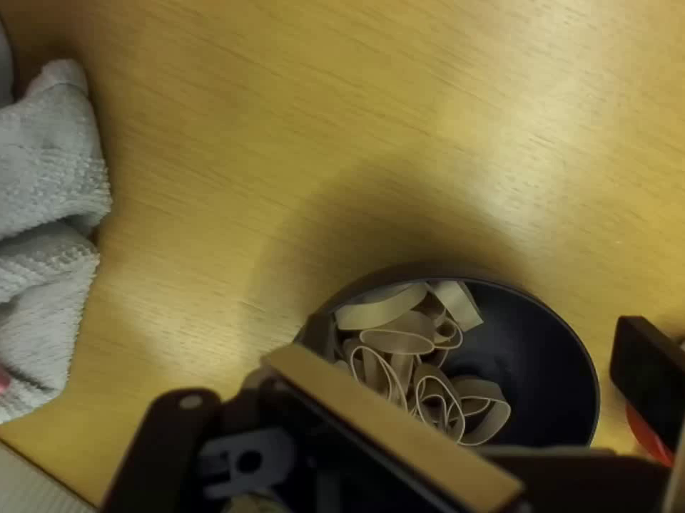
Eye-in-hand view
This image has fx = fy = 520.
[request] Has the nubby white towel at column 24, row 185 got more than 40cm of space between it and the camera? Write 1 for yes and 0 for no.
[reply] 0
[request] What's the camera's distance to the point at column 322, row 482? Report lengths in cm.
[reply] 9.6
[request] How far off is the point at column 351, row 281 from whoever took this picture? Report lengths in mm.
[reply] 309
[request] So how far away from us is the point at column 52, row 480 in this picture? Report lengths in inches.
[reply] 15.0
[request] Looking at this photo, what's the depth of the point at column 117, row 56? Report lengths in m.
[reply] 0.264
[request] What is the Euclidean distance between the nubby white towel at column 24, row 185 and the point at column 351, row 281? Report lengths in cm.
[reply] 16.9
